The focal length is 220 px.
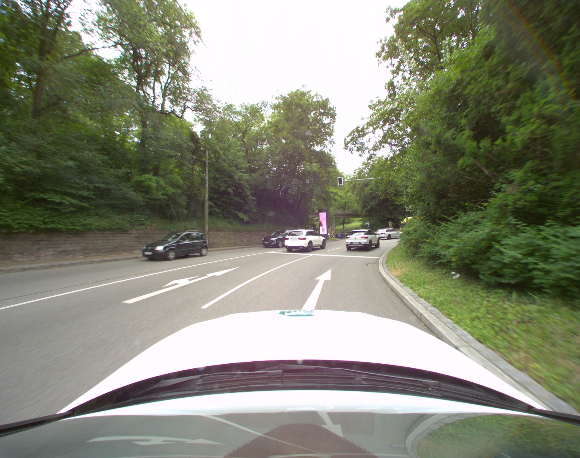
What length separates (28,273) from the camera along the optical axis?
23.8 ft

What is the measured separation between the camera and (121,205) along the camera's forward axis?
49.6 ft

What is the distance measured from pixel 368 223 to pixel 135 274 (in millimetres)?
46435

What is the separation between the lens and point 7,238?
969 centimetres

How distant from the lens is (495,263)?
11.7 feet

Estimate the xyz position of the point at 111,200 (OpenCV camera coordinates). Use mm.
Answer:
(-12311, -1841, 14625)

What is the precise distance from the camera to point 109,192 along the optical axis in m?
14.8

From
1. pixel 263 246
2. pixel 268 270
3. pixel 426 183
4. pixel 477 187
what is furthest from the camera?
pixel 263 246

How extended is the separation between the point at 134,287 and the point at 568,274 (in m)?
8.06

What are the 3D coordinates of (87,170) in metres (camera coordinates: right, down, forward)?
(-12.82, -3.51, 13.48)

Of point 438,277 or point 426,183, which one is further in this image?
point 426,183

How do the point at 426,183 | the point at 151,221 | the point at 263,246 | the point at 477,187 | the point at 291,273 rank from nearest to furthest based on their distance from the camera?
1. the point at 477,187
2. the point at 426,183
3. the point at 291,273
4. the point at 151,221
5. the point at 263,246

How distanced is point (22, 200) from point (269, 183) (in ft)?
58.3

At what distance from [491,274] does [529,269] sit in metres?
0.76

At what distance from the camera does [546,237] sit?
2.90 meters

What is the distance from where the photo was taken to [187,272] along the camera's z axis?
7692 millimetres

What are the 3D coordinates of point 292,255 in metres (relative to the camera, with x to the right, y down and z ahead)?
(-0.12, 1.69, 13.52)

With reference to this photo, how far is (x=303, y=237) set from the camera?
15.1 m

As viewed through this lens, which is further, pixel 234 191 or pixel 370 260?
pixel 234 191

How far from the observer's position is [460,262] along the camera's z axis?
5064 mm

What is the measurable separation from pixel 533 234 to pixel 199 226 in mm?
21016

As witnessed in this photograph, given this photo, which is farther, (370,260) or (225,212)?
(225,212)

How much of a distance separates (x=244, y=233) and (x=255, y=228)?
1.97 metres
